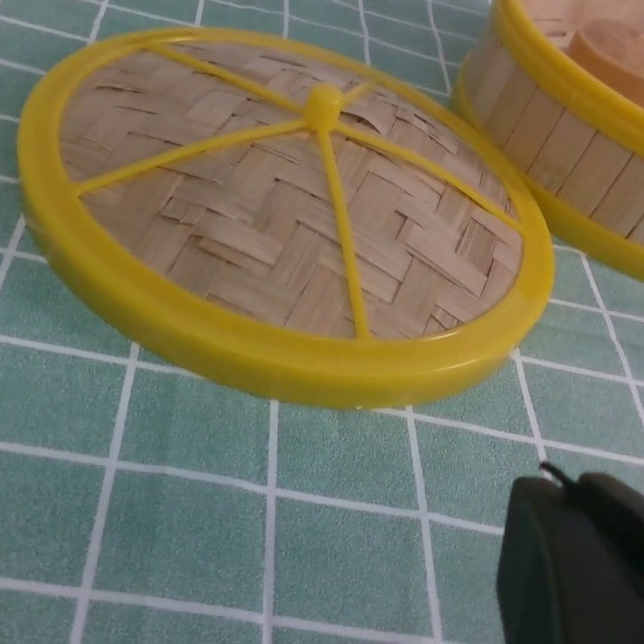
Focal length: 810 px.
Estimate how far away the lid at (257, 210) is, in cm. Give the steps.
Physical span ≈ 20.5 cm
Opposite edges: (23, 113), (533, 325)
Apparent span = √((533 - 23)² + (325 - 113)²) = 552 px
Depth = focal length · physical span / apparent span = 810 · 20.5 / 552 = 30.1 cm
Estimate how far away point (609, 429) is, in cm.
29.4
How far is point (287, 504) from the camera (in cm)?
23.6
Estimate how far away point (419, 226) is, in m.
0.30
